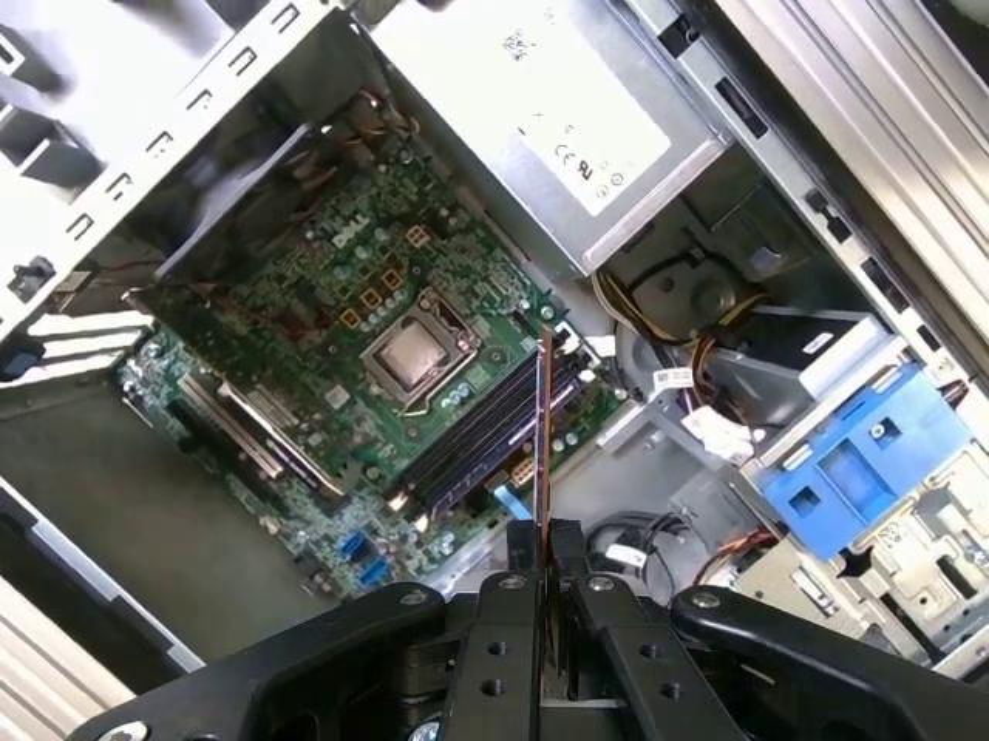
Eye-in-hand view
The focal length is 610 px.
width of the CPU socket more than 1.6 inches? Yes.
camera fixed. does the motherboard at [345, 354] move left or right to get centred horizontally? Right.
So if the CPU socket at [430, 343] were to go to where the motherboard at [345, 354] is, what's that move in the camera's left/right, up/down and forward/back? Left 2.2 inches / down 0.3 inches / forward 0.2 inches.
